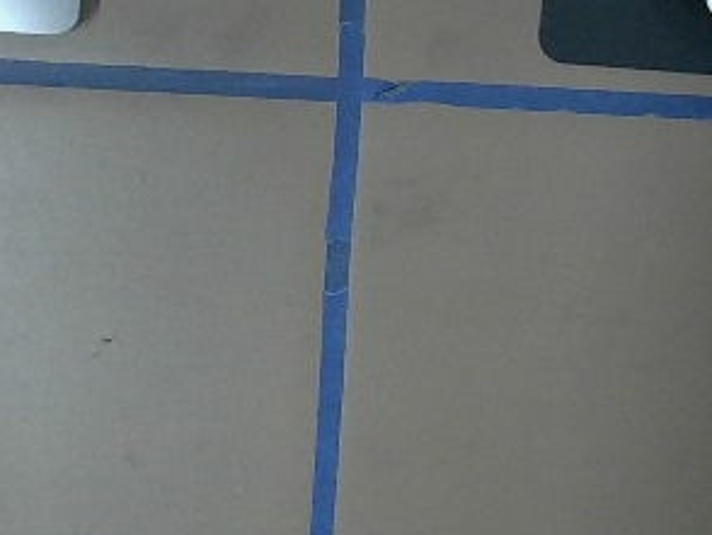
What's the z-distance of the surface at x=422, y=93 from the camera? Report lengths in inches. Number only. 17.7
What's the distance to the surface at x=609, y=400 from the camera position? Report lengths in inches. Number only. 19.2
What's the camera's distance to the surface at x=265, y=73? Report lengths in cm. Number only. 44.5
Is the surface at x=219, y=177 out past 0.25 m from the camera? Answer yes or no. Yes
